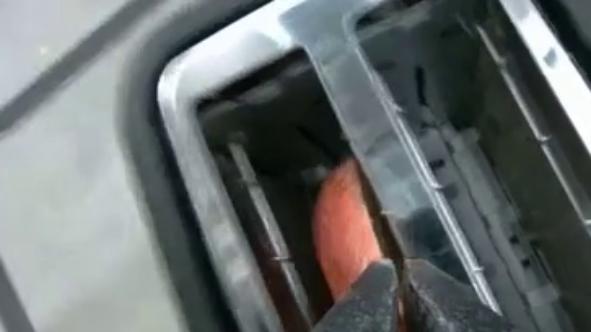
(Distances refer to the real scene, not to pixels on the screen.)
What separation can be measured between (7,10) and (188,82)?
5.800 ft

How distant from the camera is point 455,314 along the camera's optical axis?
75 mm

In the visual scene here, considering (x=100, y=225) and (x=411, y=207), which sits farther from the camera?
(x=100, y=225)

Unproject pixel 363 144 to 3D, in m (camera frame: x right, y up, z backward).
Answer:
(0.016, 0.005, -0.117)

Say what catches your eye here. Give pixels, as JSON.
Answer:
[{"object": "orange-brown slice", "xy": [344, 225]}]

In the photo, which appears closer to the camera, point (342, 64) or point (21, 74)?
point (342, 64)

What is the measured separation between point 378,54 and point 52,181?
144.6 cm

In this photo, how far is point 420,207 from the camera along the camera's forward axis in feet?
0.37

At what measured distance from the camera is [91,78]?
58.09 inches

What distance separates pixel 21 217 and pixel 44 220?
7.2cm

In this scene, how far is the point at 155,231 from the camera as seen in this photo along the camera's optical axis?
132 mm

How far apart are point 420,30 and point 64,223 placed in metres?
1.40

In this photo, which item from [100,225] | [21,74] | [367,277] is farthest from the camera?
[21,74]

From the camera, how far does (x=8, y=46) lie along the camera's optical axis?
160.4cm

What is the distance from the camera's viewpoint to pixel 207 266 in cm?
12.7

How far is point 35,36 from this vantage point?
5.189 ft

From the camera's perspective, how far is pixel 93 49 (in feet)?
4.93

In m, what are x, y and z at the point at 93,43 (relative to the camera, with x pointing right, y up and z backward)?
(-0.542, 0.332, -1.508)
